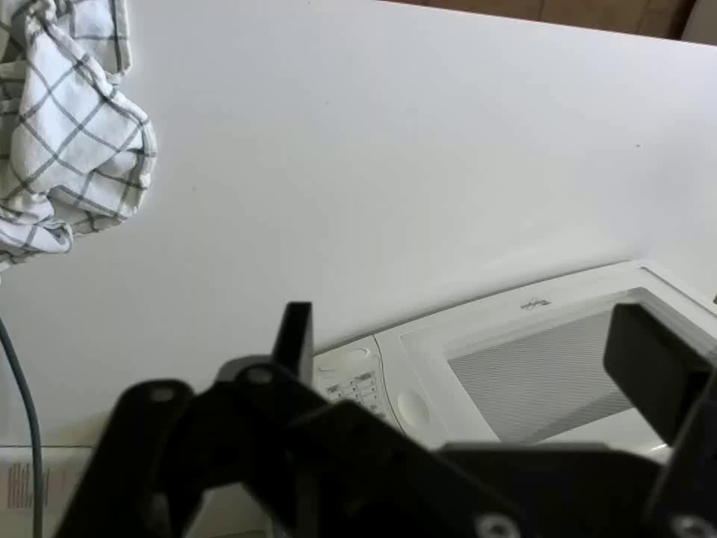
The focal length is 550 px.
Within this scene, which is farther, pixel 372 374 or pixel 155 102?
pixel 372 374

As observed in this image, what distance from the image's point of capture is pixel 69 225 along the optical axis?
54.9 cm

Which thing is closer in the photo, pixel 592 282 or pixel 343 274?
pixel 343 274

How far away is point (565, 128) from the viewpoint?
680 mm

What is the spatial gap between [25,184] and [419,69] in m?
0.400

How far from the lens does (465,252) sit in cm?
73.1

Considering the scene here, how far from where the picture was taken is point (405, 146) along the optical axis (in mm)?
630

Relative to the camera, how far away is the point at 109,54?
0.486m

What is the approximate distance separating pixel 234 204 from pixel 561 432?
0.432 meters

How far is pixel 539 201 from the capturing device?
0.724 metres

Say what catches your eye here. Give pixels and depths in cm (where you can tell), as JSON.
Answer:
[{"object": "dark cable", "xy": [10, 350]}, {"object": "white table", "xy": [346, 164], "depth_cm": 62.0}, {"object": "white microwave", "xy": [420, 403], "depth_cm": 63.4}, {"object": "checked cloth", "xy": [41, 141], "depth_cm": 47.2}]

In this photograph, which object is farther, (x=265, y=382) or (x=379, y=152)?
(x=379, y=152)

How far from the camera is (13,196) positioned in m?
0.485

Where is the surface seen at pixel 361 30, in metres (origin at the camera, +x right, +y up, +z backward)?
(0.003, 0.241, -0.553)

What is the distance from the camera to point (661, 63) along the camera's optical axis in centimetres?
67.3

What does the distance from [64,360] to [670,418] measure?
66.6 centimetres

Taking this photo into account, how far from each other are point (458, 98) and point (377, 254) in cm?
20.8

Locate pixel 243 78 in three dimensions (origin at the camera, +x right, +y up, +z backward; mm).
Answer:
(-115, 190, -544)
